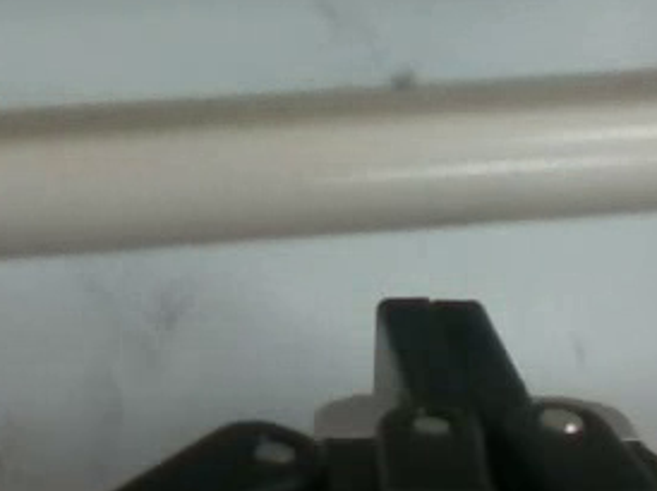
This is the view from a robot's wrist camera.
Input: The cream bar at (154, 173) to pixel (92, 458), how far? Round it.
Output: Approximately 0.11 metres
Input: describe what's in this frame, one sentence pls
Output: A smooth cream-coloured bar or tube runs across a pale, slightly smudged surface, with a black gripper at the bottom of the frame.
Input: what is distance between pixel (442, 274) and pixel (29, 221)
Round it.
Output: Approximately 0.14 metres
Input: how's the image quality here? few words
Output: Soft, blurry and a bit dim
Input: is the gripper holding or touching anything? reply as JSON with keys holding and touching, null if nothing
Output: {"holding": null, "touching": null}
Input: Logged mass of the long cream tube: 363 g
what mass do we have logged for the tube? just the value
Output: 363 g
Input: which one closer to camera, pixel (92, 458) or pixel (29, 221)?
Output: Pixel (29, 221)
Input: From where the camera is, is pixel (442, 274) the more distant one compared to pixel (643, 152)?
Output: Yes
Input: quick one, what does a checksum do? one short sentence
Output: It helps detect whether data was changed or corrupted.
